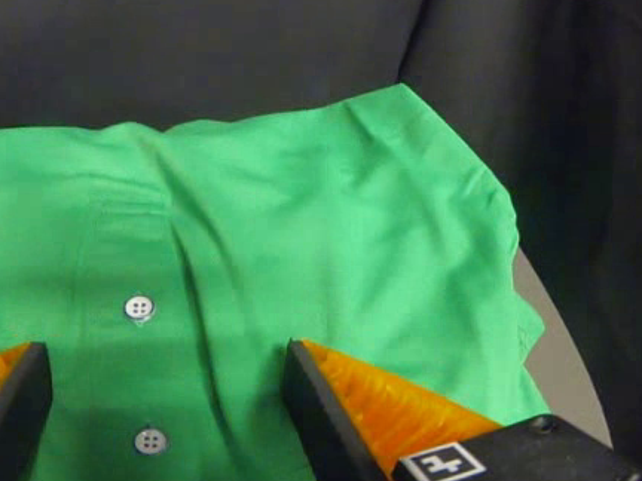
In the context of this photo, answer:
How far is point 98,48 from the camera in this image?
1.793ft

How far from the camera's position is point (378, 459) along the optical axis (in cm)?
9.7

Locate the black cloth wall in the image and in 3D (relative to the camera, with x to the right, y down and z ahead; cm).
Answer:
(131, 31), at (-24.1, -31.6, 55.1)

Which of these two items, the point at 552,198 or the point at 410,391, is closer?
the point at 410,391

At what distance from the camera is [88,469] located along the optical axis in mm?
112

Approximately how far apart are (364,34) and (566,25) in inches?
12.96

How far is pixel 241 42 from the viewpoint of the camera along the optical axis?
63.9cm

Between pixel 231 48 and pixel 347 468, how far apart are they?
0.671 metres

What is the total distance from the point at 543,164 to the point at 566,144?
57 mm

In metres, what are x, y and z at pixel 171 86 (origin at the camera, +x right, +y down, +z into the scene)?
(-0.212, -0.256, 0.650)

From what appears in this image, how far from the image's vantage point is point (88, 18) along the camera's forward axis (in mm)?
505

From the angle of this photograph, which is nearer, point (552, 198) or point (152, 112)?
point (152, 112)

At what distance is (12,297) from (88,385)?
0.137 ft

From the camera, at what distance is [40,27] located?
0.481 m

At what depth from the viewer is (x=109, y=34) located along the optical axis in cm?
53.9

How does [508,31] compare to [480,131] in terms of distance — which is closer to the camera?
[508,31]

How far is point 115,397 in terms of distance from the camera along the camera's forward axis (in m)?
0.129

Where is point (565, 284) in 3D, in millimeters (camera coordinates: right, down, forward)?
(439, 106, 781)

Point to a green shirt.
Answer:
(251, 223)
